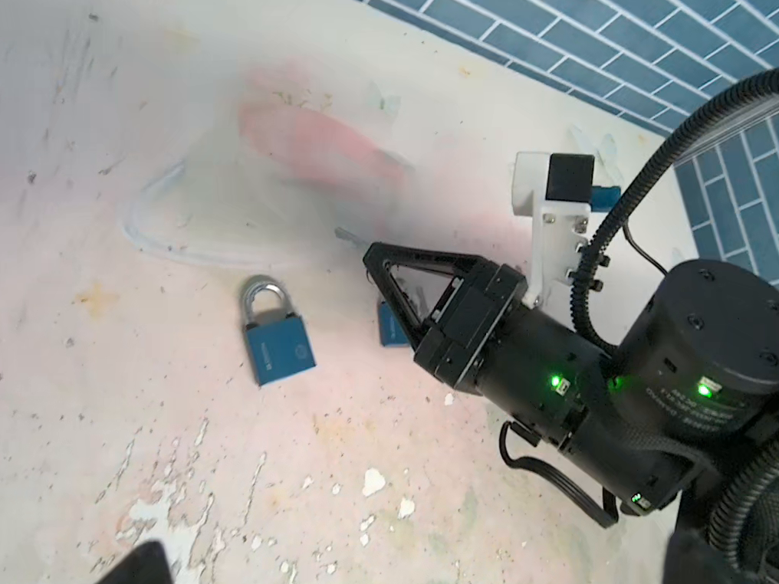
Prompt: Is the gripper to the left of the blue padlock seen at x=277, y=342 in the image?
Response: No

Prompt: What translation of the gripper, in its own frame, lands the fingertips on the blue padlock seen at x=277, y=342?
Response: Left: 9.6 cm / down: 13.1 cm / forward: 25.3 cm

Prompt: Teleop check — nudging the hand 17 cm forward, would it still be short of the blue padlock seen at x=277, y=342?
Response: Yes

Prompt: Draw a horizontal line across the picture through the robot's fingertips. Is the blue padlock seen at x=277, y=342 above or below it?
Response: Above

